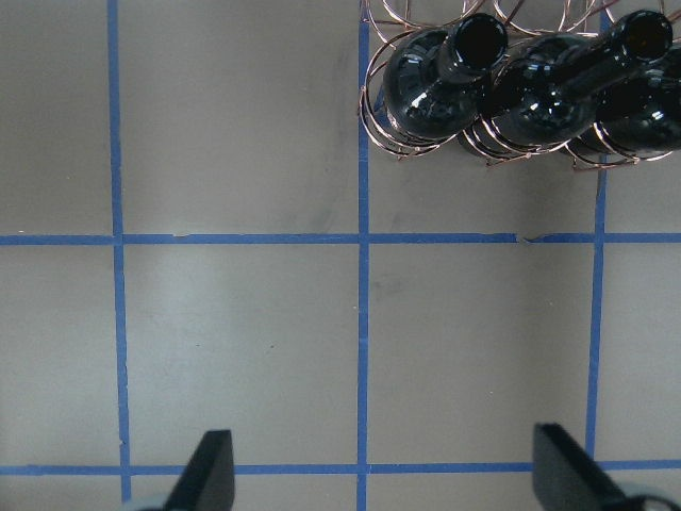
Question: What's the z-distance of the surface at x=132, y=157 from the camera?
a) 11 centimetres
b) 48 centimetres
c) 23 centimetres
d) 5 centimetres
Answer: b) 48 centimetres

Question: What distance separates the surface at x=237, y=357 from the camera?
a) 50 centimetres
b) 100 centimetres
Answer: a) 50 centimetres

Question: The surface at x=302, y=452 — depth?
a) 11 centimetres
b) 30 centimetres
c) 51 centimetres
d) 18 centimetres
Answer: c) 51 centimetres

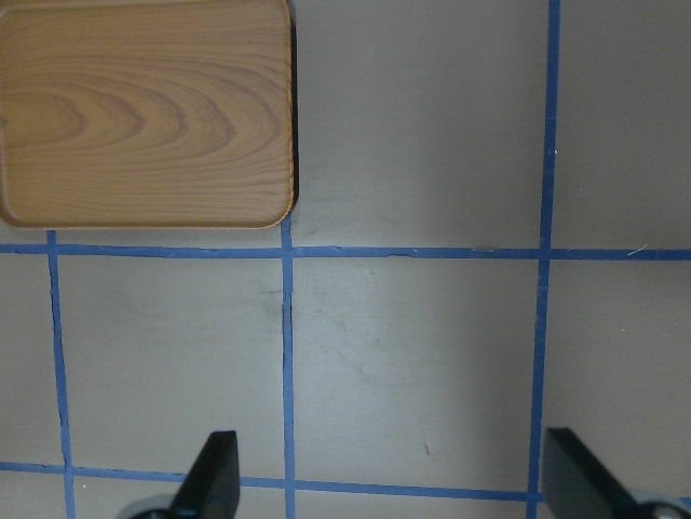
Question: What's the z-distance of the surface at x=530, y=97 from the camera?
a) 45 centimetres
b) 13 centimetres
c) 7 centimetres
d) 24 centimetres
Answer: a) 45 centimetres

Question: What distance separates the surface at x=626, y=465 from the camera?
a) 8 centimetres
b) 48 centimetres
c) 26 centimetres
d) 14 centimetres
Answer: b) 48 centimetres

Question: The surface at x=661, y=75 — depth?
a) 196 centimetres
b) 92 centimetres
c) 43 centimetres
Answer: c) 43 centimetres

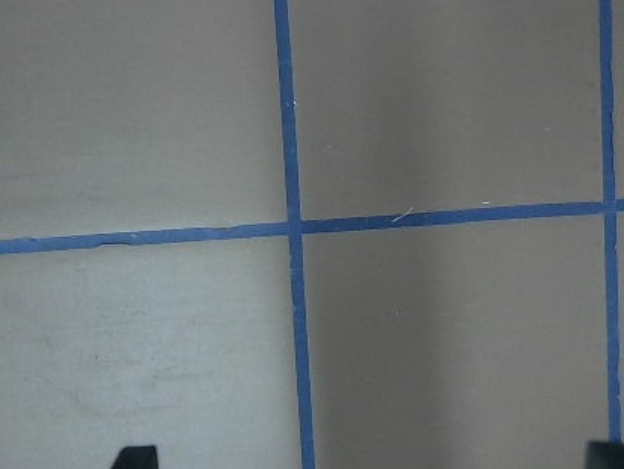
Question: What's the z-distance of the surface at x=270, y=116 from the camera?
a) 32 centimetres
b) 81 centimetres
c) 129 centimetres
d) 51 centimetres
Answer: d) 51 centimetres

Question: What distance separates the surface at x=623, y=150 from the camera?
a) 88 centimetres
b) 53 centimetres
c) 149 centimetres
Answer: b) 53 centimetres

Question: The surface at x=152, y=202 — depth?
a) 83 centimetres
b) 31 centimetres
c) 51 centimetres
Answer: c) 51 centimetres

